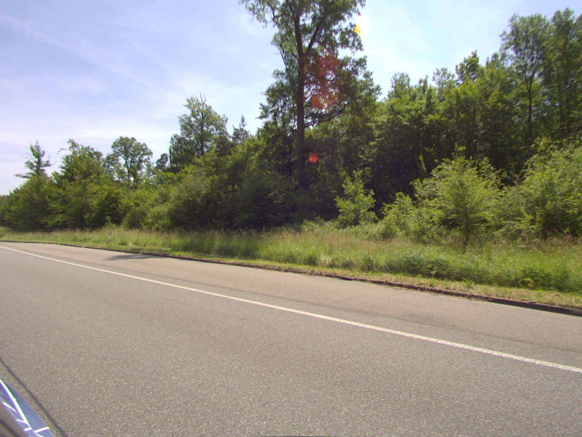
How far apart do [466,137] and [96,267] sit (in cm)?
2691

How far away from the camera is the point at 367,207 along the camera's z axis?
72.8ft

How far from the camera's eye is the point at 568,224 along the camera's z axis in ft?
38.8

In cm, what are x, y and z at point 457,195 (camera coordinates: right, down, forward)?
(649, -89, 1403)

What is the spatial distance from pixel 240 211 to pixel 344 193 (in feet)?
23.0

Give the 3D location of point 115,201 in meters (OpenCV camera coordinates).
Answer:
(-19.60, -1.90, 41.14)

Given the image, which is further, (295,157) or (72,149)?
(72,149)

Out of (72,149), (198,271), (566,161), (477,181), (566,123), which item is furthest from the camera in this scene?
(72,149)

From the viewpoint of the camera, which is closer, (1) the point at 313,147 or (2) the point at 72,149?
(1) the point at 313,147

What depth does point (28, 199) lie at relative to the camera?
166ft

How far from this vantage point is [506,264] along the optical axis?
374 inches

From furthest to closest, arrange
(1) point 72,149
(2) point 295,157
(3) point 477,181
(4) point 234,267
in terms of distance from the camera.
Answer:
(1) point 72,149, (2) point 295,157, (3) point 477,181, (4) point 234,267

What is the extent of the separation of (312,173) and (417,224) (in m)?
18.5

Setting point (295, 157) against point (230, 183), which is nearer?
point (230, 183)

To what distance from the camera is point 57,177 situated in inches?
1940

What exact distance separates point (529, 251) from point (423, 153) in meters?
15.6

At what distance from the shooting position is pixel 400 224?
63.0 feet

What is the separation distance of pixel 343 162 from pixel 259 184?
33.9 ft

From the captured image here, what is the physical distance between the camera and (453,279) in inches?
401

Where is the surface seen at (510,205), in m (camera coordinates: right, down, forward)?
(8.73, -0.50, 14.23)

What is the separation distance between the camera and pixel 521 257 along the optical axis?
1067 centimetres

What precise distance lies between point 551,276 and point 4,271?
16381 millimetres

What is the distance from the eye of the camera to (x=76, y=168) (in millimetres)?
41996
